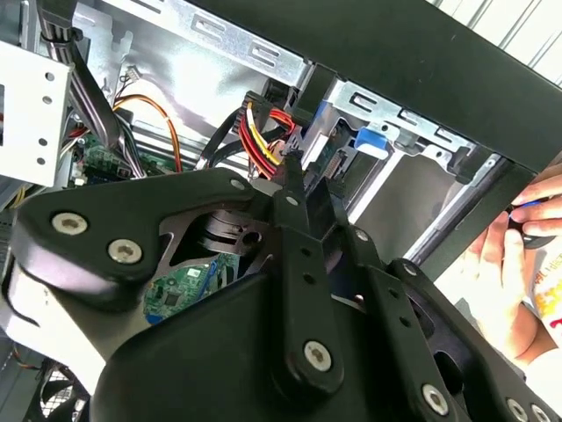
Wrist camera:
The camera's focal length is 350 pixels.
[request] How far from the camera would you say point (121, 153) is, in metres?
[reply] approximately 0.242 metres
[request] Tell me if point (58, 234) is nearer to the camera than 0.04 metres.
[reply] no
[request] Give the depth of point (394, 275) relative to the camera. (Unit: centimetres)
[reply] approximately 11.6 centimetres
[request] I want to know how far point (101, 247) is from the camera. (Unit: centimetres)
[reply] approximately 6.6 centimetres
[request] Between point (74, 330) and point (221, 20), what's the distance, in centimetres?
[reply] approximately 11.0 centimetres
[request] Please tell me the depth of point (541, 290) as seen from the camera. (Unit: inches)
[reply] approximately 23.1 inches
